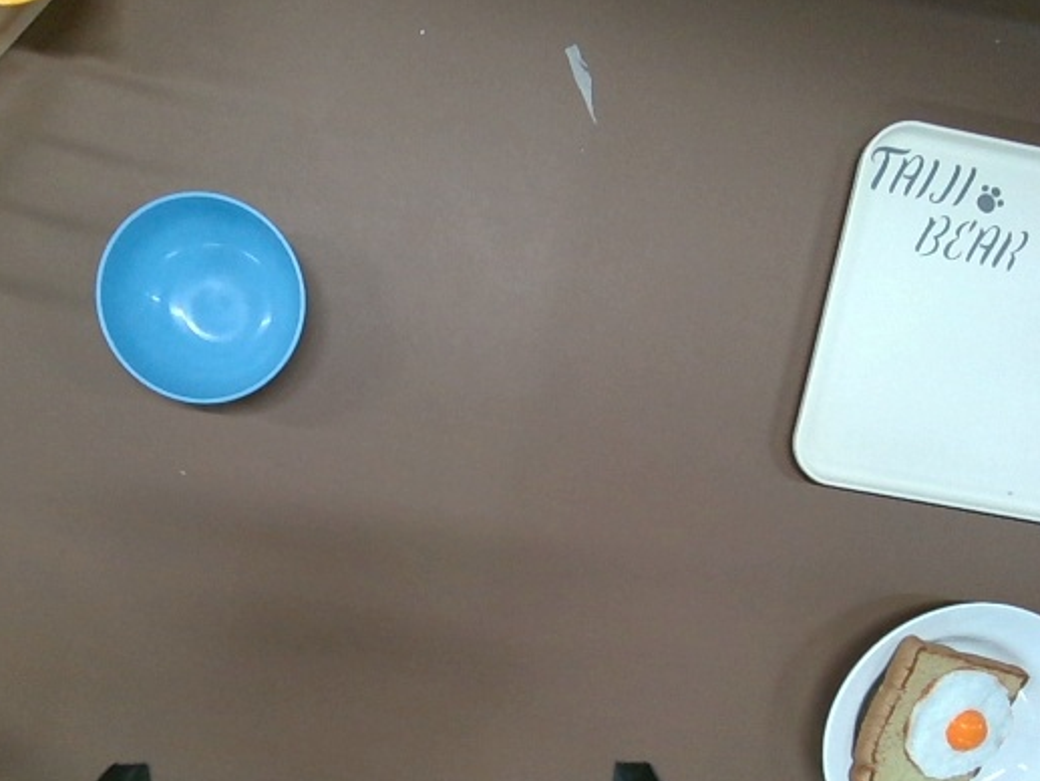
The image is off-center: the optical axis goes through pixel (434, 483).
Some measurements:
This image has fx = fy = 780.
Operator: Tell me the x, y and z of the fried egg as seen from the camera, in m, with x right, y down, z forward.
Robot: (0.393, 0.182, 0.581)
